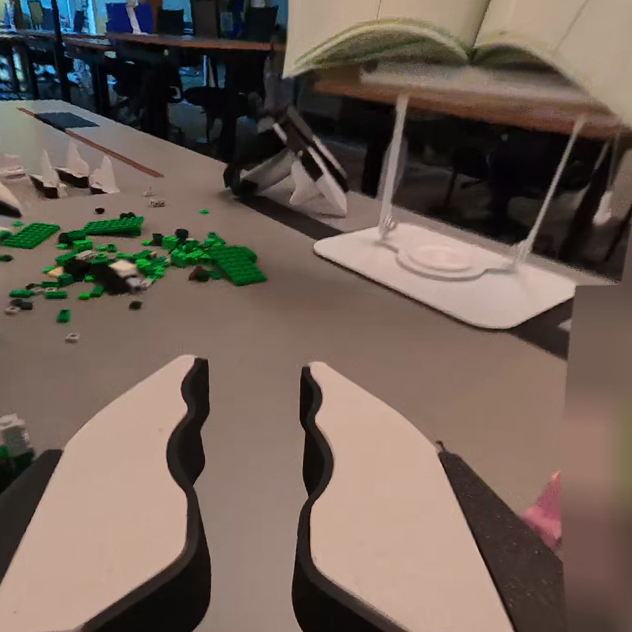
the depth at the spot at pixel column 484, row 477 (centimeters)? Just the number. 26.2
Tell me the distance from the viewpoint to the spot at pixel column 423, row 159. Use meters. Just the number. 3.901
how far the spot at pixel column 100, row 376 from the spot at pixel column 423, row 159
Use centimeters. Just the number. 387.1
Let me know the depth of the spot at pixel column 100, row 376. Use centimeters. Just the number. 29.9
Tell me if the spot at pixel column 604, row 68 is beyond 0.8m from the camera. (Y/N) N.
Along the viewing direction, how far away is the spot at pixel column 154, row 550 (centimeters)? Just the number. 6.5
